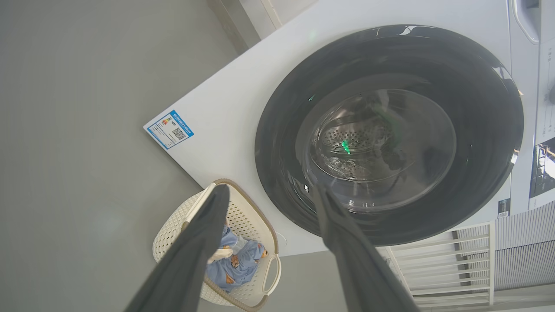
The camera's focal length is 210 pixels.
Query: How far are the spot at (266, 112) and the spot at (294, 199) from each other, in cm? Digits only.
Result: 21.5
Query: distance camera the spot at (266, 112)
Report lengths in cm. Digits only.
Result: 38.1
Query: The spot at (155, 174) or the spot at (84, 115), which one's closer?
Result: spot at (84, 115)
Query: the depth at the spot at (294, 199), in cm? Digits only.
Result: 48.5
Query: i need the depth for the spot at (212, 120)
Report lengths in cm. Digits only.
Result: 44.2
